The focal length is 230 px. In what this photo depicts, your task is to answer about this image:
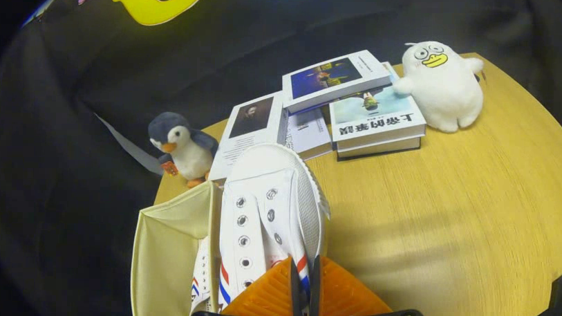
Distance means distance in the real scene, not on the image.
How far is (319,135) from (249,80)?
1.350 feet

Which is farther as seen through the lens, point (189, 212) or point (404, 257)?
point (189, 212)

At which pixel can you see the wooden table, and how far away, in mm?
(465, 204), 262 mm

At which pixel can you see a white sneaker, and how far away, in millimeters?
[271, 204], 149 millimeters

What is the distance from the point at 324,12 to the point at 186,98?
0.58 meters

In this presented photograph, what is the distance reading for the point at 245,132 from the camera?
528mm

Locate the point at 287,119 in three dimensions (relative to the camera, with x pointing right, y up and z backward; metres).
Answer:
(0.016, 0.109, -0.548)

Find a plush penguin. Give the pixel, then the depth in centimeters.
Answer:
(182,147), 50.4 centimeters

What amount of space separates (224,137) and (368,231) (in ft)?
1.36

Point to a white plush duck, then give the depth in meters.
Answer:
(442, 85), 0.296 meters

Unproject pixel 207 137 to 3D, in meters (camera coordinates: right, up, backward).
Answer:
(-0.183, 0.060, -0.538)

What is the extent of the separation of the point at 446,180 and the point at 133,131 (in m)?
1.14

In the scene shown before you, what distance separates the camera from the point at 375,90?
0.42m

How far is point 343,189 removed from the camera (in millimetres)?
390

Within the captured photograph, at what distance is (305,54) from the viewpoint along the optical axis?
0.65 meters

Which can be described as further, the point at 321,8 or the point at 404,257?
the point at 321,8

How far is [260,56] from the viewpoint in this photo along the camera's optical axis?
660mm

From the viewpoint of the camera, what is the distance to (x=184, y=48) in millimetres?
620

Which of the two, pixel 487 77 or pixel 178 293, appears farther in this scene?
pixel 487 77

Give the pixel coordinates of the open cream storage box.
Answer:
(165, 259)

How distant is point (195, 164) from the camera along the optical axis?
540 millimetres

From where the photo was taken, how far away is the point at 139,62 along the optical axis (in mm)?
637
